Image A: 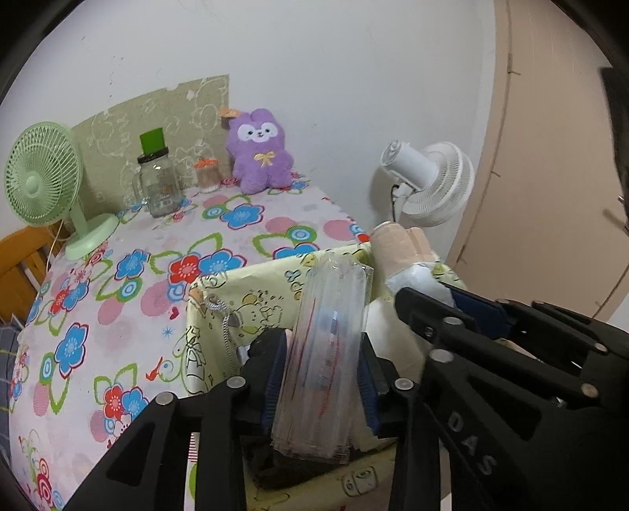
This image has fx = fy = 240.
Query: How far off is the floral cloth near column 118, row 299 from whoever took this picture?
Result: ~26.4cm
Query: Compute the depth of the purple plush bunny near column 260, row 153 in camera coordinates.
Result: ~45.8cm
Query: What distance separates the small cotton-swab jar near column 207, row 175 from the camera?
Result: ~47.7cm
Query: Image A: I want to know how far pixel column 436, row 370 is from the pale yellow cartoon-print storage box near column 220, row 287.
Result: ~14.6cm
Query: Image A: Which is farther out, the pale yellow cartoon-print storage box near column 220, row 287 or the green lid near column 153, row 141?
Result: the green lid
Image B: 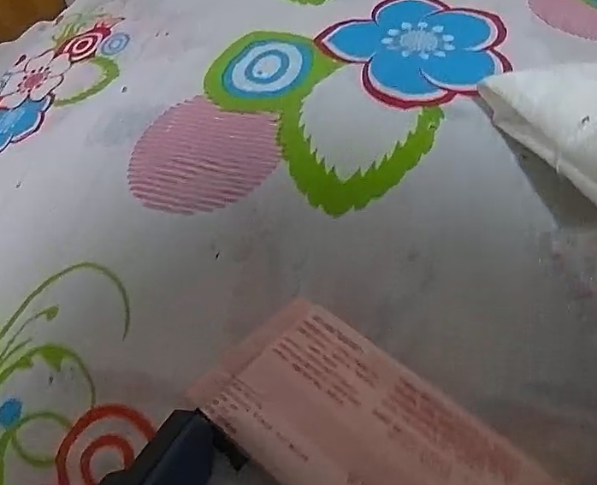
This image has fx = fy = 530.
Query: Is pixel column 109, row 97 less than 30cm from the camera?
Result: yep
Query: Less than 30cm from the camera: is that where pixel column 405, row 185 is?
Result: yep
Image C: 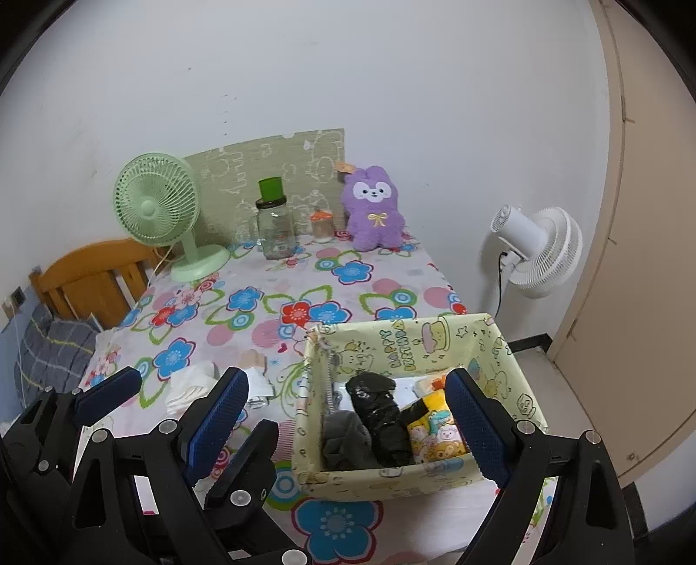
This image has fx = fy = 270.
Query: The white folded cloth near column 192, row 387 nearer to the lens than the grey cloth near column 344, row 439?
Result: nope
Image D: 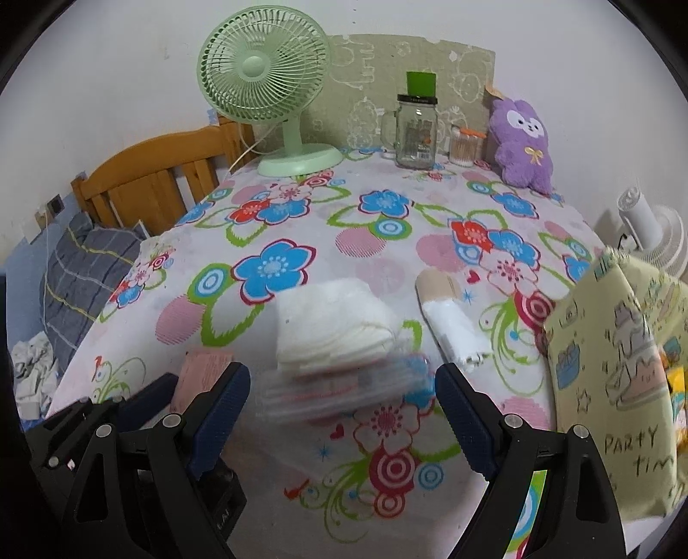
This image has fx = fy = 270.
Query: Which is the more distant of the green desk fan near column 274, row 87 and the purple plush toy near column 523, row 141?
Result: the purple plush toy
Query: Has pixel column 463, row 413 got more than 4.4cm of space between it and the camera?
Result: yep
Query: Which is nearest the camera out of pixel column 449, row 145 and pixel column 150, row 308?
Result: pixel column 150, row 308
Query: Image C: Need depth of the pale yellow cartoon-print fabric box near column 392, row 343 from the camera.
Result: ~27.3cm
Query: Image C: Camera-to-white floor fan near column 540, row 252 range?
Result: ~59.0cm
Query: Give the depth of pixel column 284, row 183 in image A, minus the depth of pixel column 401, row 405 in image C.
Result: 21.8cm
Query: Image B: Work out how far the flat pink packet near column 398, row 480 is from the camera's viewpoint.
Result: ~10.4cm
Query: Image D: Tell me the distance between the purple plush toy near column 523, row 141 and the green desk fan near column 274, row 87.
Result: ~44.5cm
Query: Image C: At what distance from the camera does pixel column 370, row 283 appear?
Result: ~50.5cm
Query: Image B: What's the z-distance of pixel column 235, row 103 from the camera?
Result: ~19.7cm
